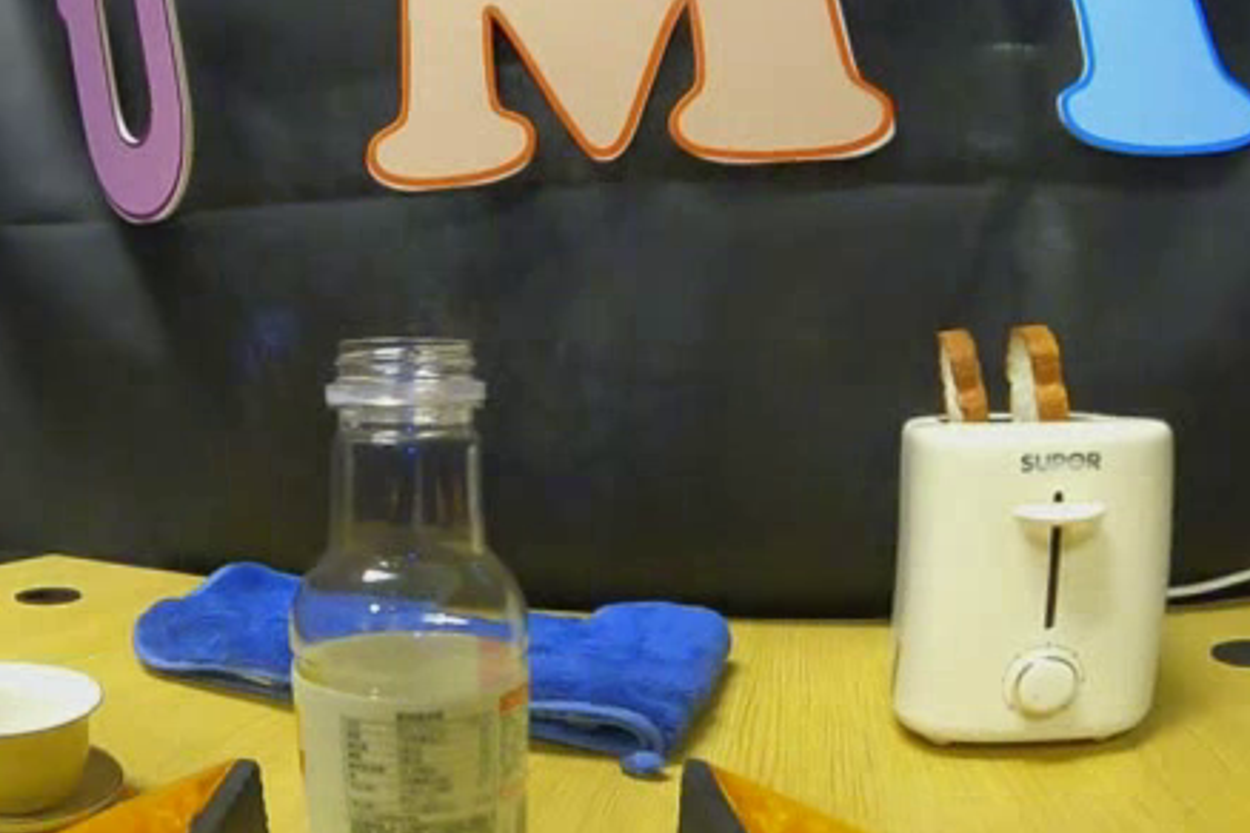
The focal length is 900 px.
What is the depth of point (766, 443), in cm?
65.2
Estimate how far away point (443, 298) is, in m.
0.72
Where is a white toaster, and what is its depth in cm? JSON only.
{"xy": [1037, 494], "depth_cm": 36.7}
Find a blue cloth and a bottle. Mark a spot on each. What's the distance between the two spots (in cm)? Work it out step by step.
Blue cloth: at (620, 666), depth ~ 47.4 cm
Bottle: at (403, 623), depth ~ 23.8 cm
Offset in the image plane ~ 13.6 cm
Depth offset = 47.4 - 23.8 = 23.6 cm
Total distance = sqrt(offset in the image plane**2 + depth offset**2) = sqrt(13.6**2 + 23.6**2) = 27.2 cm
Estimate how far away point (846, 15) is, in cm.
60.3
